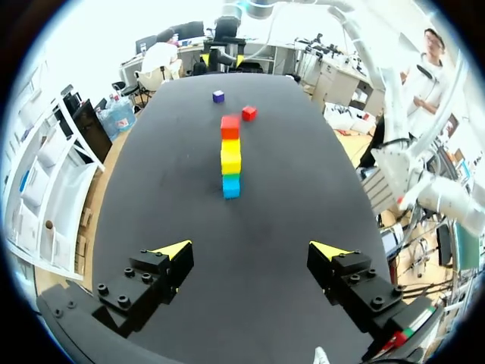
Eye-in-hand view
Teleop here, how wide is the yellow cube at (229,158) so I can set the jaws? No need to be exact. 3 cm
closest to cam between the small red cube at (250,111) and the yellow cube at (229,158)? the yellow cube
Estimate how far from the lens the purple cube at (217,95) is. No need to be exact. 47 cm
